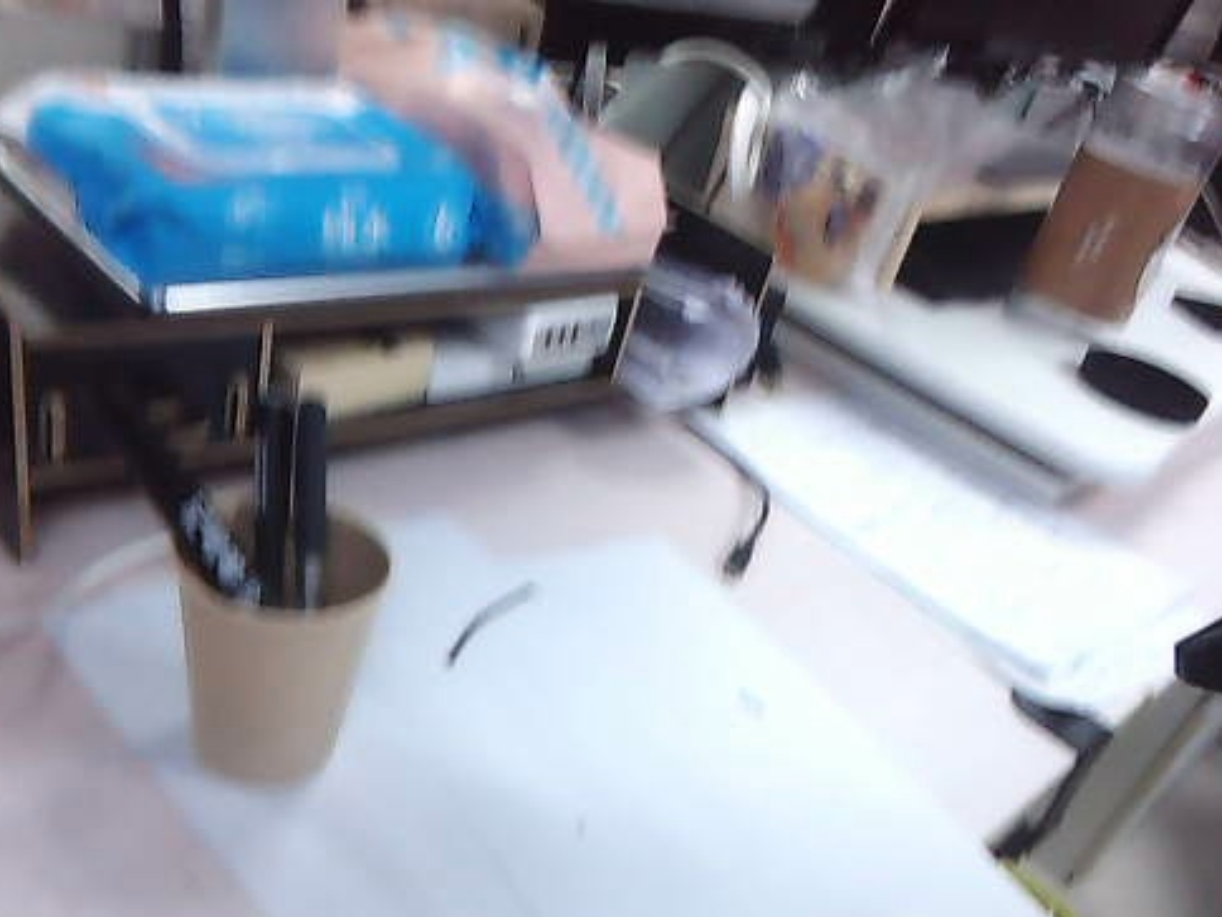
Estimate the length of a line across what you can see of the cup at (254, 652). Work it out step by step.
True size ≈ 6.0 cm
Edges: (188, 659), (364, 643)
Size in the image = √((364 - 188)² + (659 - 643)²) = 177 px
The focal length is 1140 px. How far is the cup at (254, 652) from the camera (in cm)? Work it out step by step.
Distance = focal length · true size / size in the image = 1140 · 6.0 / 177 = 38.6 cm
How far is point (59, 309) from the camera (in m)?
0.461
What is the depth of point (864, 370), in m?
0.886
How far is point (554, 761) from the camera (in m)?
0.490
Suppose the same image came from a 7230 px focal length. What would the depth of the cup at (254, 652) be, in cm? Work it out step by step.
Distance = focal length · true size / size in the image = 7230 · 6.0 / 177 = 245.1 cm
